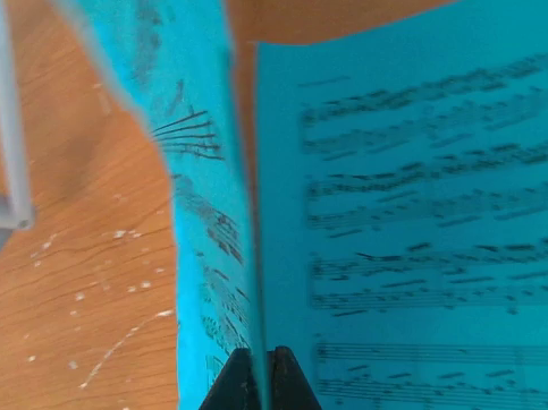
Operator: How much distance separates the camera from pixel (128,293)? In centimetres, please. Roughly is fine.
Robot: 28 cm
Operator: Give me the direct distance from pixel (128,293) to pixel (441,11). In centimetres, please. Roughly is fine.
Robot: 24 cm
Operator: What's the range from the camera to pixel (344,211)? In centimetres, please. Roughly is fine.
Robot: 22 cm
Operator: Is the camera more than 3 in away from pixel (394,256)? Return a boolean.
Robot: true
